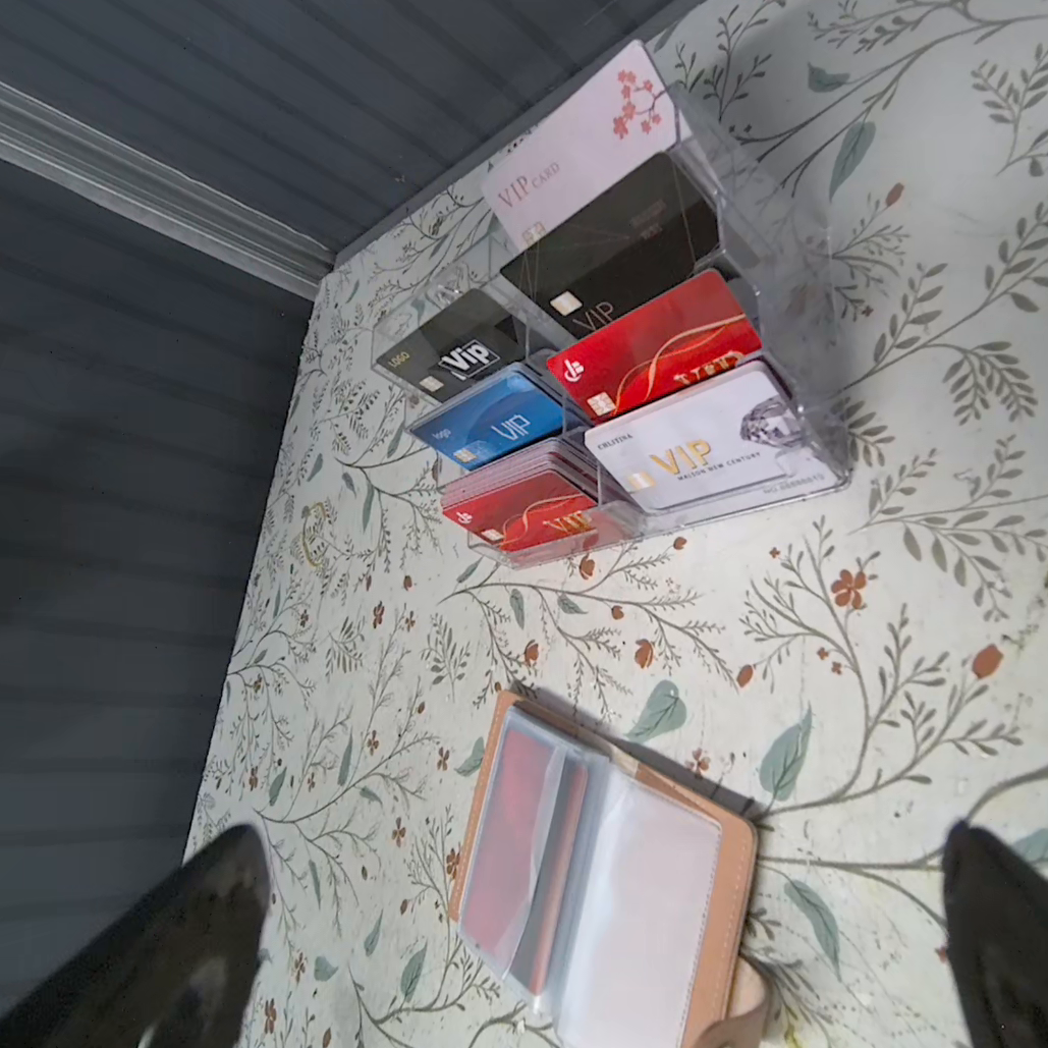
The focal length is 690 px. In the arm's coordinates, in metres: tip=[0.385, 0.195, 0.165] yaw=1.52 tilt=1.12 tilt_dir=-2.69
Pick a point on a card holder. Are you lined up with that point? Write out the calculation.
Card holder: pixel (736, 863)
Where the gripper would land if lowered vertically: (977, 839)
Gap right in the image ≈ -0.078 m
Gap up in the image ≈ -0.008 m
Image right, in the arm's axes = (cos(yaw), sin(yaw)) = (cos(1.52), sin(1.52)) = (0.051, 0.999)
Image up, in the arm's axes = (-sin(yaw), cos(yaw)) = (-0.999, 0.051)
Move = gap right * image right + gap up * image up = -0.078 * (0.051, 0.999) + (-0.008) * (-0.999, 0.051) = (0.004, -0.078) m
Goal = tip + move = (0.385, 0.195) + (0.004, -0.078) = (0.389, 0.117) m
Distance to move = sqrt(0.004^2 + (-0.078)^2) = 0.078 m
Lined up (within 0.02 m)? 0.078 >= 0.02, so no
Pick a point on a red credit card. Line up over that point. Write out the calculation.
Red credit card: pixel (527, 820)
Where the gripper would land if lowered vertically: (977, 839)
Gap right in the image ≈ -0.183 m
Gap up in the image ≈ 0.006 m
Image right, in the arm's axes = (cos(yaw), sin(yaw)) = (cos(1.52), sin(1.52)) = (0.051, 0.999)
Image up, in the arm's axes = (-sin(yaw), cos(yaw)) = (-0.999, 0.051)
Move = gap right * image right + gap up * image up = -0.183 * (0.051, 0.999) + 0.006 * (-0.999, 0.051) = (-0.015, -0.183) m
Goal = tip + move = (0.385, 0.195) + (-0.015, -0.183) = (0.370, 0.012) m
Distance to move = sqrt((-0.015)^2 + (-0.183)^2) = 0.184 m
Already lined up (within 0.02 m)? 0.184 >= 0.02, so no
